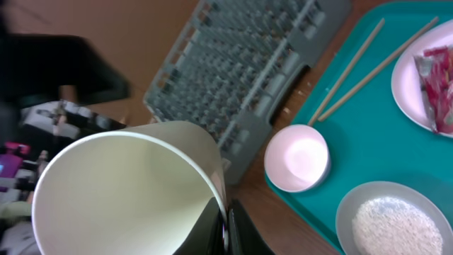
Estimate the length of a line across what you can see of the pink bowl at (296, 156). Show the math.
True size ≈ 11.6 cm
Edge pixels: (297, 125), (297, 191)
Size in pixels = 191 − 125 = 66 px
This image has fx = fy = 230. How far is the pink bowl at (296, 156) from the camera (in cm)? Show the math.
Distance = focal length × true size / size in pixels = 230 × 11.6 / 66 = 40.4 cm
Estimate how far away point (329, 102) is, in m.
0.438
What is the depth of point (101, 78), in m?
0.199
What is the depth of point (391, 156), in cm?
34.1
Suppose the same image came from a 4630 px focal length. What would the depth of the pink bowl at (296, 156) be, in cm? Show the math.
Distance = focal length × true size / size in pixels = 4630 × 11.6 / 66 = 813.8 cm
